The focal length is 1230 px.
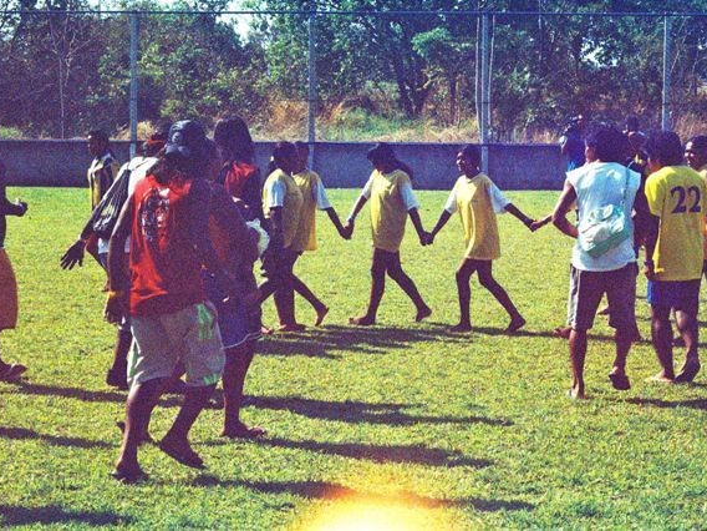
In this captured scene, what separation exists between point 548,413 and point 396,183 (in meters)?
4.02

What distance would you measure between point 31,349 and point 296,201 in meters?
2.54

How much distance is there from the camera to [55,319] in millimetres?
11049

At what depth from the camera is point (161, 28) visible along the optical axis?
24.3 meters

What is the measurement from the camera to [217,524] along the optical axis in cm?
528

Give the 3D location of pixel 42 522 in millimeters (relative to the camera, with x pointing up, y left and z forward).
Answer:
(-1109, 1340, 5314)

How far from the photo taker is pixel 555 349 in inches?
387

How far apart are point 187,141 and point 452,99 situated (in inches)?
770

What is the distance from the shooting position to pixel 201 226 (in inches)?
228

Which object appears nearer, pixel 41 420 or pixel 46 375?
pixel 41 420

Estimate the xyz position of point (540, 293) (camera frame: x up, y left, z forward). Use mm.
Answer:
(-293, -1962, 12836)

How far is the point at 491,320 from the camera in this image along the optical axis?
441 inches

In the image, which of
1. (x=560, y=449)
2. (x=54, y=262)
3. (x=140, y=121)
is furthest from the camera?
(x=140, y=121)

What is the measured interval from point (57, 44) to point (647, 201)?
19091mm

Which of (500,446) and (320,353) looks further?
(320,353)

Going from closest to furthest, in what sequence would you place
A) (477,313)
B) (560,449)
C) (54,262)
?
1. (560,449)
2. (477,313)
3. (54,262)

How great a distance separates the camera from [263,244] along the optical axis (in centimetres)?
663

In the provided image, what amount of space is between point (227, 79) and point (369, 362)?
653 inches

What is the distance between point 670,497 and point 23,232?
14.1 metres

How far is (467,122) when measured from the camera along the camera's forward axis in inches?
973

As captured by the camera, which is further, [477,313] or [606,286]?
[477,313]

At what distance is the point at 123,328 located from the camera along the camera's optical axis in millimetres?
8015

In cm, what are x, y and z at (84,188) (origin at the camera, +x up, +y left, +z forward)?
(159, 561, 2562)
